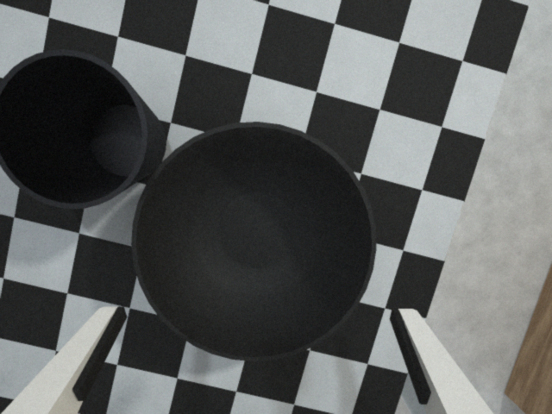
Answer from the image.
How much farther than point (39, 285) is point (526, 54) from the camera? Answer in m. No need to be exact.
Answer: 0.67
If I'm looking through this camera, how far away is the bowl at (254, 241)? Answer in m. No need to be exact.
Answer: 0.27
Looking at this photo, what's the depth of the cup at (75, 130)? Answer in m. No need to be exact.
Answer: 0.24
